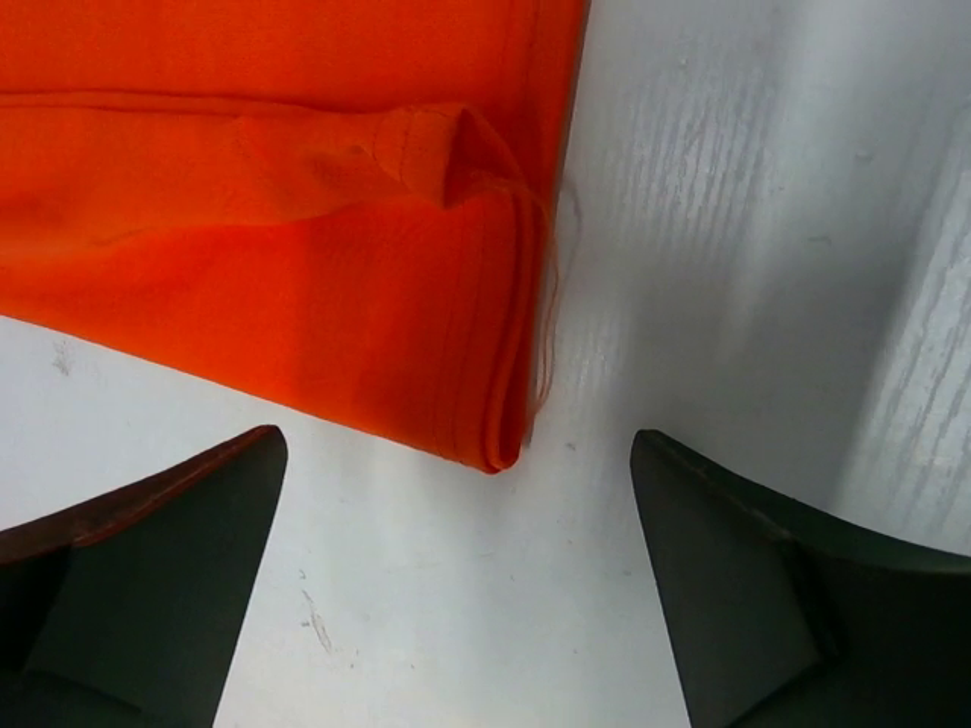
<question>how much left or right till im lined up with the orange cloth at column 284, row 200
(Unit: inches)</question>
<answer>2.0 inches left.</answer>
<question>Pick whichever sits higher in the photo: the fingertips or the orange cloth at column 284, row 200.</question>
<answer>The orange cloth at column 284, row 200.</answer>
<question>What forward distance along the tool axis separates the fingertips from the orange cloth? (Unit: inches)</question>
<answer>Approximately 2.5 inches.</answer>
